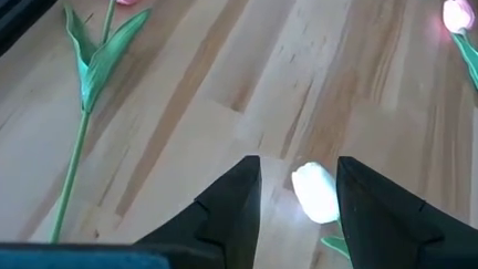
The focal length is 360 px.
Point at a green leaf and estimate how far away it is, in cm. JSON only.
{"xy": [108, 53], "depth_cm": 27.6}
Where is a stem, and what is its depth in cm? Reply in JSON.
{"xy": [84, 114], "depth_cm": 25.9}
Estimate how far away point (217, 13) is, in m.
0.35
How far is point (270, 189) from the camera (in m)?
0.28
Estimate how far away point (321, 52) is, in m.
0.36
